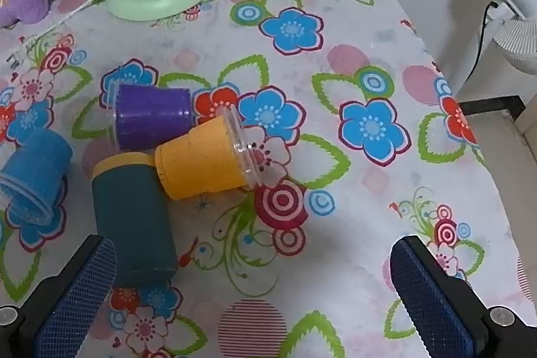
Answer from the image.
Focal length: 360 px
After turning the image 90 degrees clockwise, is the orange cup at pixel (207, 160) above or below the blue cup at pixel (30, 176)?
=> below
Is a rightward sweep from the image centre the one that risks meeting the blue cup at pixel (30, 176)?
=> no
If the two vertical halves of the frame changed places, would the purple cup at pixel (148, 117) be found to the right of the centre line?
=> yes
